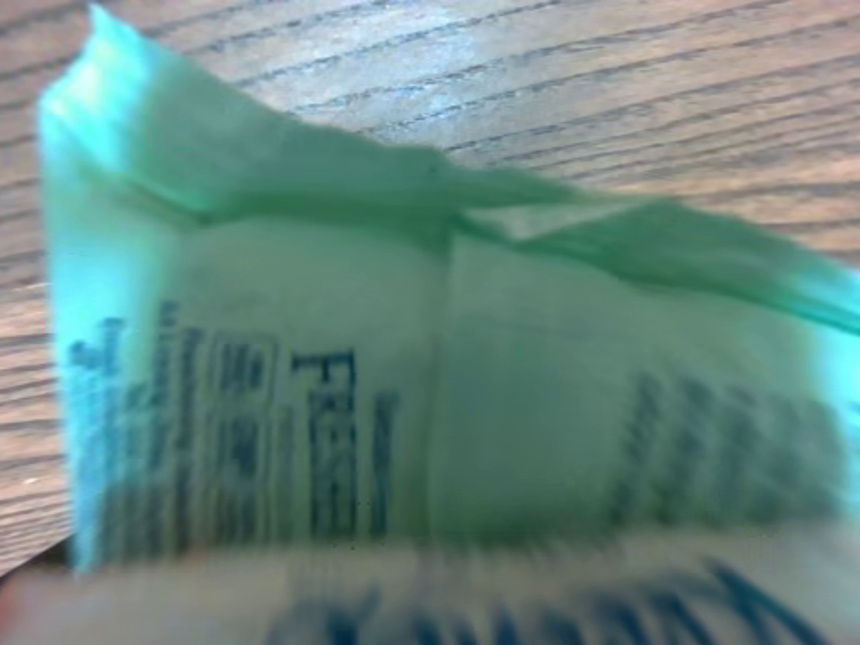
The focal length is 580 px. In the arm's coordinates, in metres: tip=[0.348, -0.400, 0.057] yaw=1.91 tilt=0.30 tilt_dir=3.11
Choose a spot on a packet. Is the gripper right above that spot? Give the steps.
Packet: pixel (407, 348)
Going straight down, the gripper lands at: (420, 417)
Gap right in the picture: about -0.003 m
Gap up in the picture: about 0.018 m
Picture right, in the arm's axes = (cos(yaw), sin(yaw)) = (cos(1.91), sin(1.91)) = (-0.333, 0.943)
Picture up, in the arm's axes = (-sin(yaw), cos(yaw)) = (-0.943, -0.333)
Move = gap right * picture right + gap up * picture up = -0.003 * (-0.333, 0.943) + 0.018 * (-0.943, -0.333) = (-0.016, -0.009) m
Target = tip + move = (0.348, -0.400) + (-0.016, -0.009) = (0.332, -0.409) m
Length of the move = sqrt((-0.016)^2 + (-0.009)^2) = 0.018 m
Lined up (within 0.02 m)? 0.018 < 0.02, so yes
